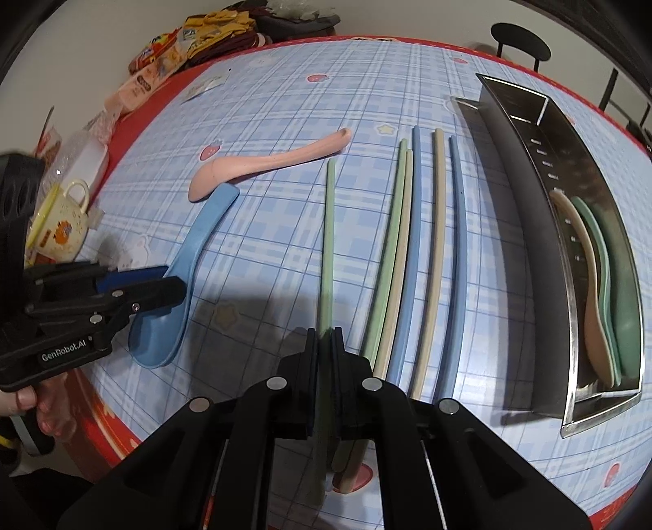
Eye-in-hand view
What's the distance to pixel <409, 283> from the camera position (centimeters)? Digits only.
13.3
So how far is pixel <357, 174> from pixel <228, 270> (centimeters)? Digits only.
11.2
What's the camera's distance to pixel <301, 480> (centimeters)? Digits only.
10.2
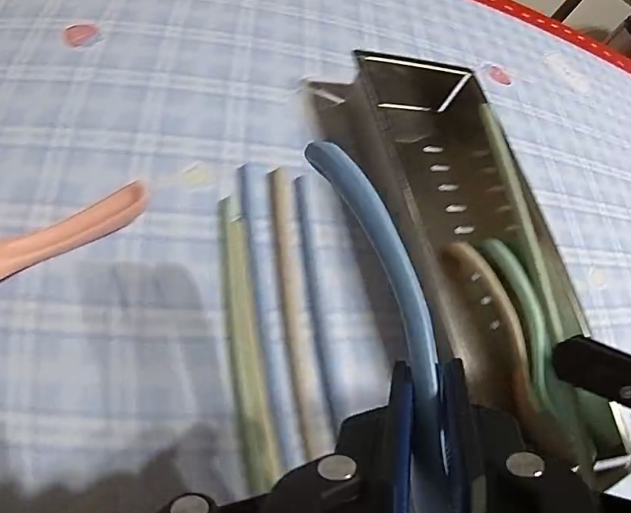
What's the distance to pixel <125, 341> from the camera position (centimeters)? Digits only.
19.8
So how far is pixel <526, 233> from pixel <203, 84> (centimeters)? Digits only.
22.1
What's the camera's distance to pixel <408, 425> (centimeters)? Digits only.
9.0
